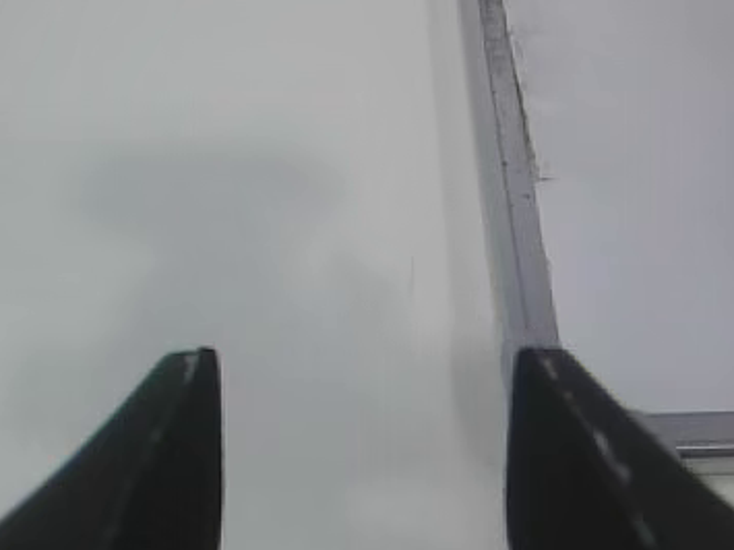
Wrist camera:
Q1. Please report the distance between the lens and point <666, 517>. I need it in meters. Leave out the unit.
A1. 0.084

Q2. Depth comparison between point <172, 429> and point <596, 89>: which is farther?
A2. point <596, 89>

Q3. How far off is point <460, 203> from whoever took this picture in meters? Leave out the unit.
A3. 0.391

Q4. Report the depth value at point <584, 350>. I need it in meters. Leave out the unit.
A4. 0.355

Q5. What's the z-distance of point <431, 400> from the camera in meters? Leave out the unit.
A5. 0.349

